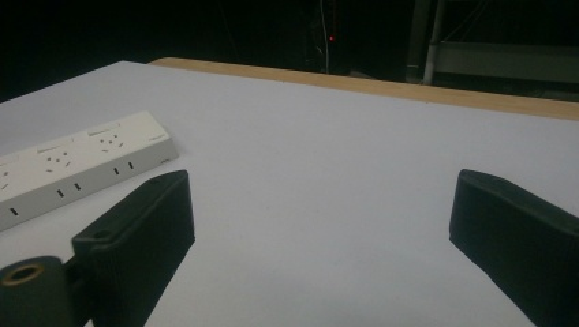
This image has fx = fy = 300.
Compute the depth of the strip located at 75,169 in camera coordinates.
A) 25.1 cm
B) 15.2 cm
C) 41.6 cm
A) 25.1 cm
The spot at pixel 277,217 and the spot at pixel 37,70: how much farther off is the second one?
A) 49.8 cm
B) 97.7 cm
A) 49.8 cm
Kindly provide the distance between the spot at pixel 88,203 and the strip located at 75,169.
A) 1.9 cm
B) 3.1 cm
B) 3.1 cm
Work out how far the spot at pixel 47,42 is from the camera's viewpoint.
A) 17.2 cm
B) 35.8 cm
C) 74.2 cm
C) 74.2 cm
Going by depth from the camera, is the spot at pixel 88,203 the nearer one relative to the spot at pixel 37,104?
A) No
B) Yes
B) Yes
